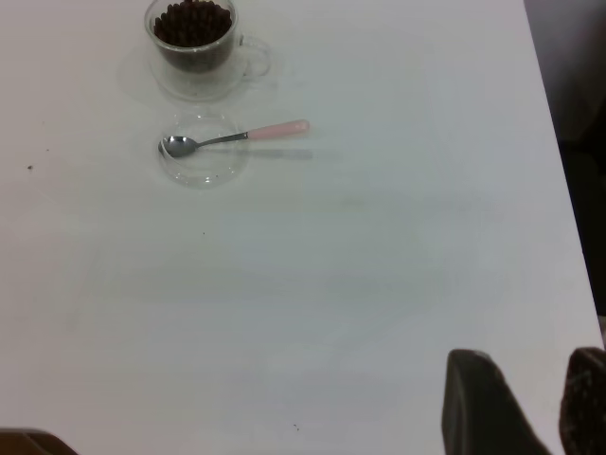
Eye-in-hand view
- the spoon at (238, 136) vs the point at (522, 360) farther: spoon at (238, 136)
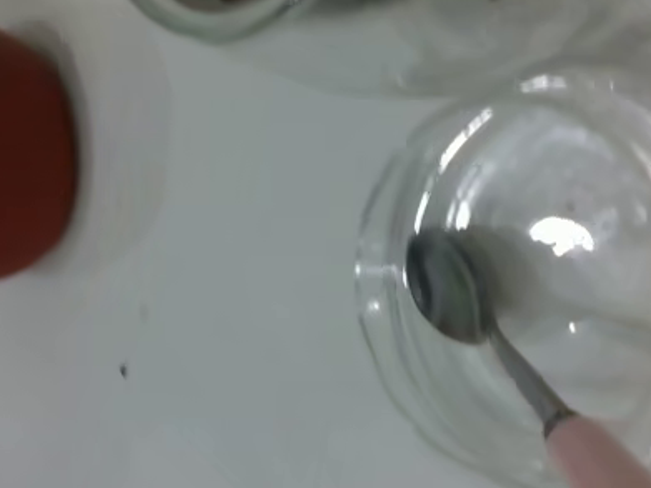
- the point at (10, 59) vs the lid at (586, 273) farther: point at (10, 59)
